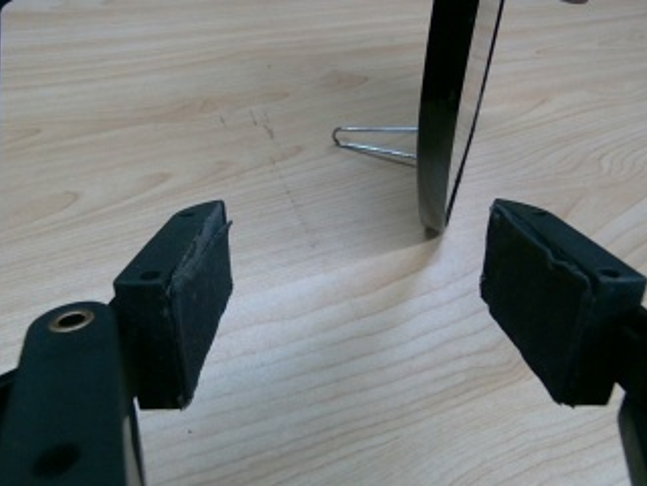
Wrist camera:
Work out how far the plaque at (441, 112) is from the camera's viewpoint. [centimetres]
15.2 centimetres
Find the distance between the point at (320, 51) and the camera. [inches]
14.1 inches
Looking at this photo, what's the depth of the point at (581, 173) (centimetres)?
29.5 centimetres
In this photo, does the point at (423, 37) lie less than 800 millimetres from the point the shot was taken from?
Yes
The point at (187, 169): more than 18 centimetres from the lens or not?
Yes
